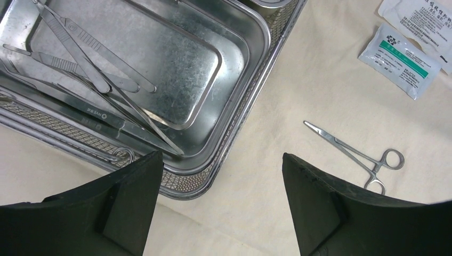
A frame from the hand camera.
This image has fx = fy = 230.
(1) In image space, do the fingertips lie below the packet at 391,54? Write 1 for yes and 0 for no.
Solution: 1.
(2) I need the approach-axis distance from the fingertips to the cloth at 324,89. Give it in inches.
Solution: 4.9 inches along the approach axis.
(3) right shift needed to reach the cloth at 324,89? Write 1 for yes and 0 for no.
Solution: 1
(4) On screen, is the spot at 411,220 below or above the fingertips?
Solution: The spot at 411,220 appears below the fingertips in the image.
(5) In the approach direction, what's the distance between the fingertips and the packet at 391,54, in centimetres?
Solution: About 15.9 centimetres along the axis.
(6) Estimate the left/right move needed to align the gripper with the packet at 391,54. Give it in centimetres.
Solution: Probably 19.9 centimetres to the right.
